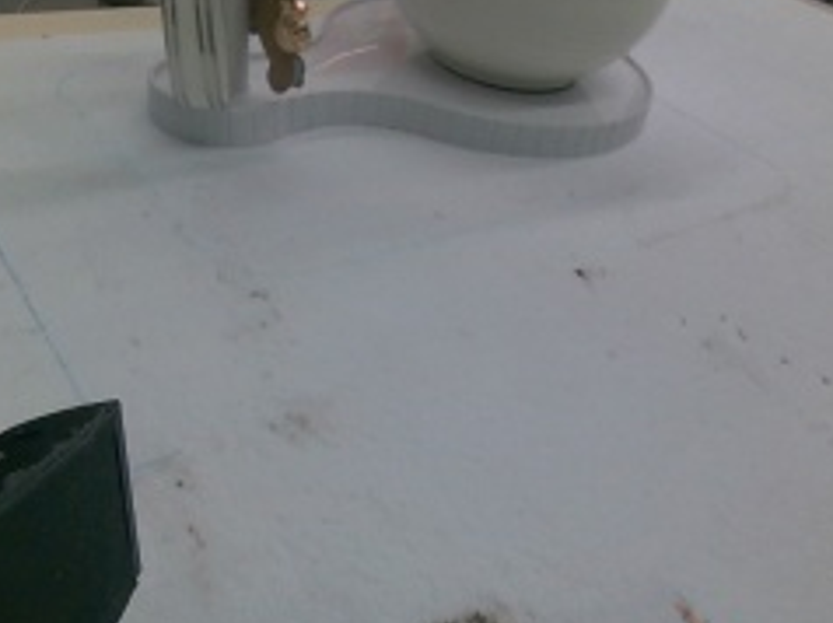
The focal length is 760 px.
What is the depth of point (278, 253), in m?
0.25
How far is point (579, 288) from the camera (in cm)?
26.6
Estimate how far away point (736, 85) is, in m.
0.45
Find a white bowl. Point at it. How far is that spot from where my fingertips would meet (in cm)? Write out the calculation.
Where the fingertips would meet: pixel (485, 442), depth ≈ 11.4 cm
White bowl: pixel (519, 29), depth ≈ 31.1 cm
Forward = object depth - fingertip depth = 31.1 - 11.4 = 19.7 cm
Right of the fingertips ≈ 3.1 cm
Down from the fingertips ≈ -15.6 cm
Distance = sqrt(forward^2 + right^2 + down^2) = sqrt(19.7^2 + 3.1^2 + (-15.6)^2) = 25.3 cm
